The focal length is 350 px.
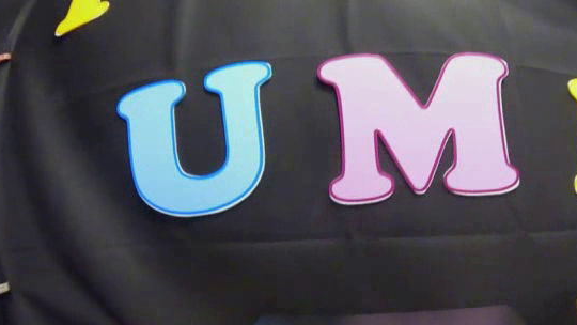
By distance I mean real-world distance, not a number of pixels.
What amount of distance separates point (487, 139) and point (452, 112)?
89 mm

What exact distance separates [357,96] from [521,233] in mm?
440

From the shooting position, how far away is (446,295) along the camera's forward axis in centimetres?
57.4

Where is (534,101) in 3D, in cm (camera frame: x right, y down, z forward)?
(47.7, -17.7, 57.9)

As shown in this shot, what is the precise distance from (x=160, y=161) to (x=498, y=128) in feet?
2.209

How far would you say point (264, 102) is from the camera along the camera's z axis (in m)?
0.674

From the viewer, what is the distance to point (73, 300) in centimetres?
72.1

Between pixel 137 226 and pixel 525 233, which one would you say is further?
pixel 137 226

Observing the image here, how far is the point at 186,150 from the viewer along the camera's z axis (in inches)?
27.49

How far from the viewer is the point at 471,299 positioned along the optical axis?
1.843 ft

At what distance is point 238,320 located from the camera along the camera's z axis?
2.136 feet

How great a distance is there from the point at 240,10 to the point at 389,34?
318mm

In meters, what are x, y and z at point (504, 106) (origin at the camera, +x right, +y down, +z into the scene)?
(0.406, -0.151, 0.589)

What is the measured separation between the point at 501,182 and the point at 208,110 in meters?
0.591

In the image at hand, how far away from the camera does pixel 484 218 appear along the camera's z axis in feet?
1.890

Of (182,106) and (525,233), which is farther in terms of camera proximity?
(182,106)

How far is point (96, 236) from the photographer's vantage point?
72.9 centimetres

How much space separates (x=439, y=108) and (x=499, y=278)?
15.72 inches

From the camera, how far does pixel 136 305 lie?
70.1 centimetres

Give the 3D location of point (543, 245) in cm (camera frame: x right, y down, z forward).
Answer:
(50.3, 16.3, 54.5)
